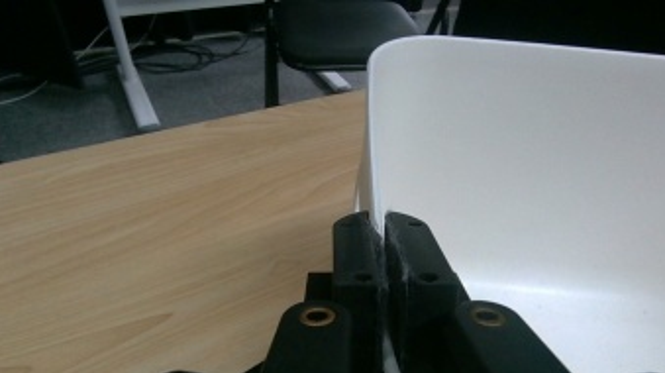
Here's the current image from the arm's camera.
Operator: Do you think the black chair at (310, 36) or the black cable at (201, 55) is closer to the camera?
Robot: black chair
